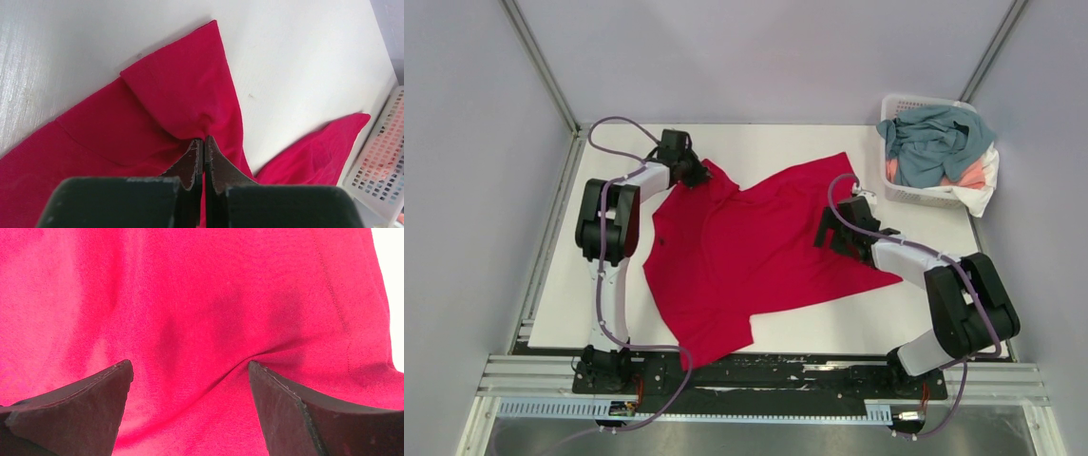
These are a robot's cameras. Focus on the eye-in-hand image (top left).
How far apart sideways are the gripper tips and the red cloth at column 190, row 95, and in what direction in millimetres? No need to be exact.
Taken left-right from the claw, the red cloth at column 190, row 95 is located 9 mm left.
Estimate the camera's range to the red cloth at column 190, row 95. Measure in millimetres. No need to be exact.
The red cloth at column 190, row 95 lies at roughly 139 mm from the camera.
